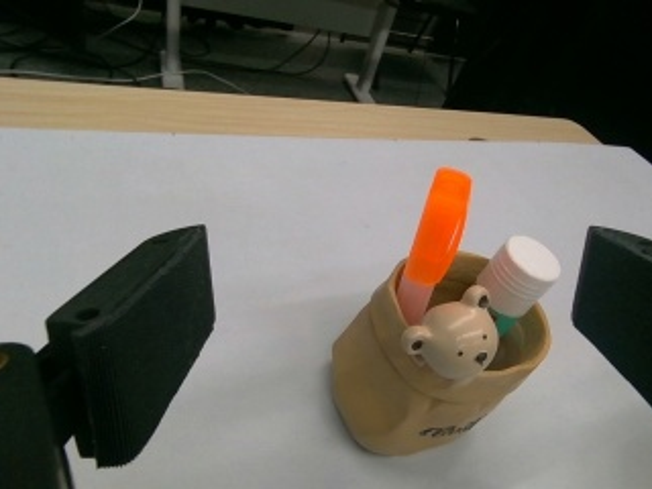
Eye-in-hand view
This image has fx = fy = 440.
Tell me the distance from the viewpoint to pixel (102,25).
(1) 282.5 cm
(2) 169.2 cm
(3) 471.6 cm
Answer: (2) 169.2 cm
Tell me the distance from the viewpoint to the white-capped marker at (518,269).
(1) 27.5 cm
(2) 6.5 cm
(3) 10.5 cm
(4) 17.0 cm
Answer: (4) 17.0 cm
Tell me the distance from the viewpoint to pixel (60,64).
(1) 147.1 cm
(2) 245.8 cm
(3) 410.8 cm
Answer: (1) 147.1 cm
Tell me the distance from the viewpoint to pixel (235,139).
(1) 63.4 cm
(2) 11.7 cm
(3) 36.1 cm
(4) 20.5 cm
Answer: (3) 36.1 cm
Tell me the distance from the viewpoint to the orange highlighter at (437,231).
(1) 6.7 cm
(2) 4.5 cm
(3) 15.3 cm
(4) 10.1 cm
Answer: (3) 15.3 cm
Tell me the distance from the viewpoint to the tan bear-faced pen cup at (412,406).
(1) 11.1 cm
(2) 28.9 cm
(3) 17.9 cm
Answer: (3) 17.9 cm
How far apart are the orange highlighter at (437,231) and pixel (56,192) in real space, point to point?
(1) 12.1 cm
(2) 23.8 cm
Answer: (2) 23.8 cm
